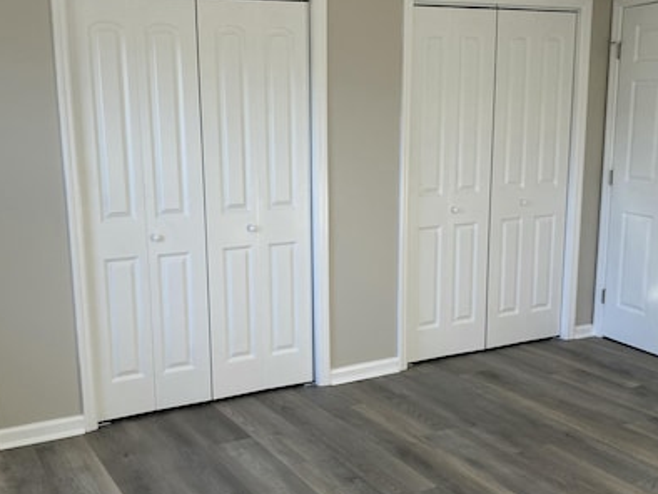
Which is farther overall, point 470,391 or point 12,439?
point 470,391

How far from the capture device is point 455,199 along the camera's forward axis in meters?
4.56

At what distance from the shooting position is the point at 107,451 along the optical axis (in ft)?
11.2

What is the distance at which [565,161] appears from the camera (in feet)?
16.0

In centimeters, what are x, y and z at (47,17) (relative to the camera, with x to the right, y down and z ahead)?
(-120, -98, 328)

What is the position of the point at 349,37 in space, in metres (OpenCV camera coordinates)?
(0.10, -1.07, 4.02)

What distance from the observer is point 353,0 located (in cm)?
400

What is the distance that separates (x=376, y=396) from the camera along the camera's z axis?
4102 mm

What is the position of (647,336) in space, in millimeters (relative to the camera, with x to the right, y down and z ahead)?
(1926, 546, 4786)

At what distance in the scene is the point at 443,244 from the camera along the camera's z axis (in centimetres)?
457

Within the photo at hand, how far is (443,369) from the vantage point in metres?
4.52

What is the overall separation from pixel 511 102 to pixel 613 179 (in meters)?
0.88

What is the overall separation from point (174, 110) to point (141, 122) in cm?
17

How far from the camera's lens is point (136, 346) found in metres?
3.74

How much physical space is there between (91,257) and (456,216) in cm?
213

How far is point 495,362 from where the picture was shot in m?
4.64

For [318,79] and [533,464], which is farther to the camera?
[318,79]

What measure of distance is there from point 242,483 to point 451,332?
6.41ft

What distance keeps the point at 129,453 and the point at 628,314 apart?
318 cm

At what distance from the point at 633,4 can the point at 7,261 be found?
3.78 m

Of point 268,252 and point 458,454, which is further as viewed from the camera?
point 268,252
